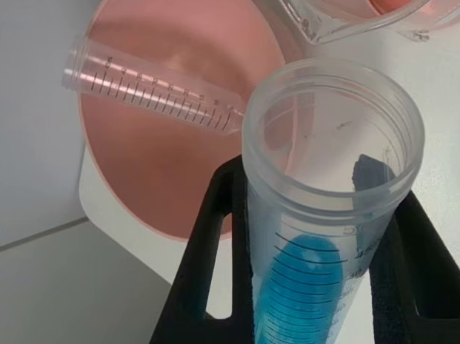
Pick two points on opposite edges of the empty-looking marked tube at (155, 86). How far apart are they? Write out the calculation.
Actual size: about 2.6 cm
Endpoints: (147, 109), (163, 66)
Size in pixels = sqrt((163 - 147)^2 + (109 - 66)^2) = 46 px
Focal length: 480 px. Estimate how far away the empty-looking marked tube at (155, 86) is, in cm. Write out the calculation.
Distance from the camera = focal length * actual size / size in pixels = 480 * 2.6 / 46 = 27.1 cm
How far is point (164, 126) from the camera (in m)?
0.324
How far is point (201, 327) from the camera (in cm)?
7.9
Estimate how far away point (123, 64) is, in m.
0.265
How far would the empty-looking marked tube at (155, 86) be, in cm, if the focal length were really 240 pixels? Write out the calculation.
Distance from the camera = focal length * actual size / size in pixels = 240 * 2.6 / 46 = 13.6 cm
